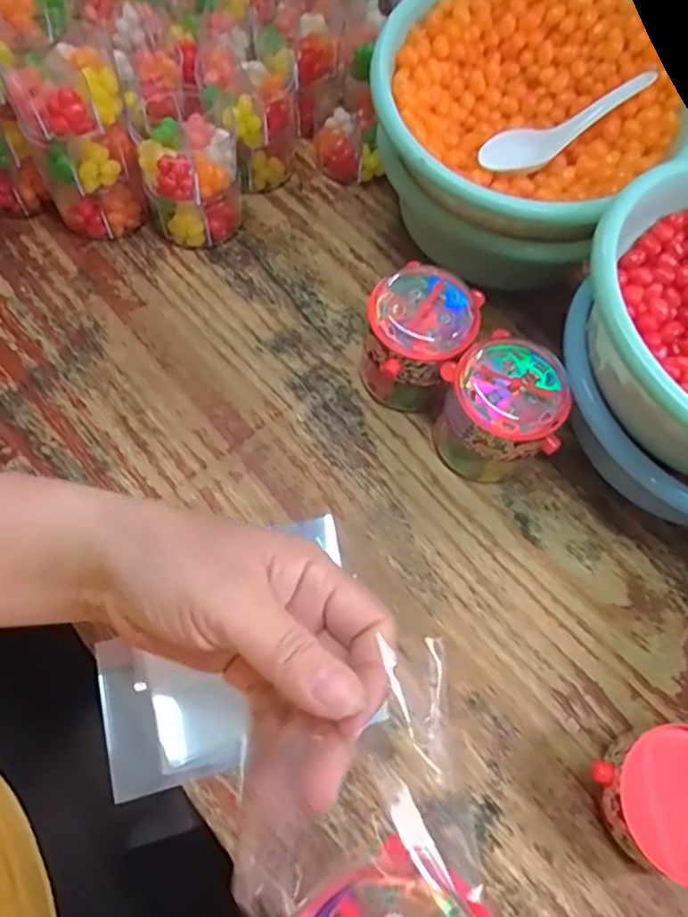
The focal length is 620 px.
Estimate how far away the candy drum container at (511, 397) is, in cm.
36.8
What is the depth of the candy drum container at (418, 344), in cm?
38.2
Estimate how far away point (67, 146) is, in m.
0.389
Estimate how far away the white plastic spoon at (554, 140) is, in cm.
37.6
